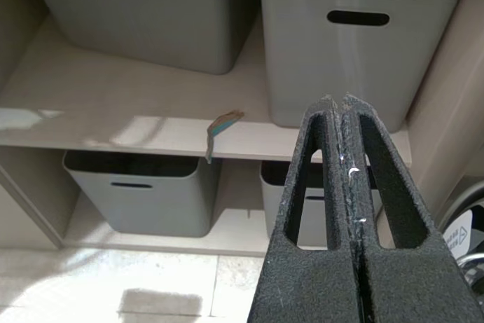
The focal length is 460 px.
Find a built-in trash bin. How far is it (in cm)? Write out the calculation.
Pixel: (354, 25)
Endpoints: (265, 46), (430, 57)
Span in pixels = √((430 - 265)² + (57 - 46)²) = 165 px
Physical span ≈ 23.0 cm
Depth = focal length · physical span / span in pixels = 460 · 23.0 / 165 = 64.1 cm
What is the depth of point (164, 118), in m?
0.798
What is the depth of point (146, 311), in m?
1.018
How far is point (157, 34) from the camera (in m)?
0.792
